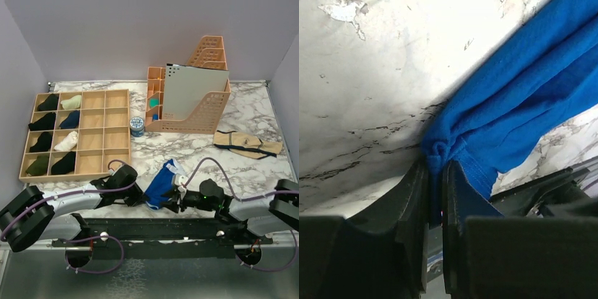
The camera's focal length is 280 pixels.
1. the cloth at (436, 169) less than 0.044 meters from the end effector fingertips
Return JSON.
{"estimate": true}
